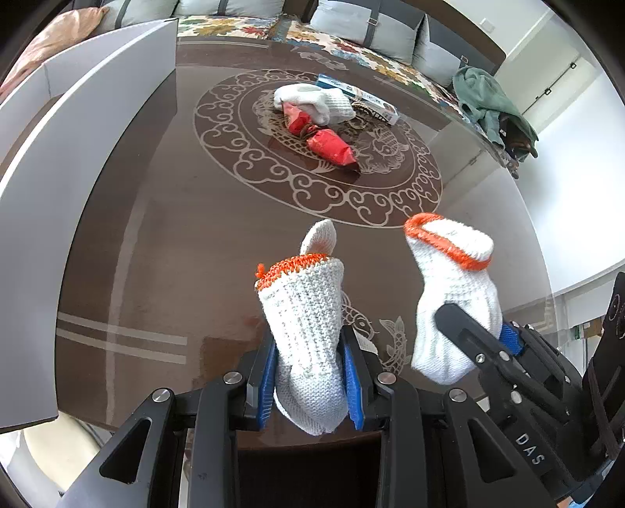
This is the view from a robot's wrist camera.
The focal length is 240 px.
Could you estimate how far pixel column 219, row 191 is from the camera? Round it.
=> Roughly 8 inches.
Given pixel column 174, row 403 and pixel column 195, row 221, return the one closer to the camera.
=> Pixel column 174, row 403.
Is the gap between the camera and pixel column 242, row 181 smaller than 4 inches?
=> Nope.
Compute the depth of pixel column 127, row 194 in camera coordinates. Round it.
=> Roughly 7 inches.
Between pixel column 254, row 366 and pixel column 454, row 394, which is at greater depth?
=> Pixel column 254, row 366.
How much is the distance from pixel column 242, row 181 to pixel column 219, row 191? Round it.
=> Roughly 1 inch.
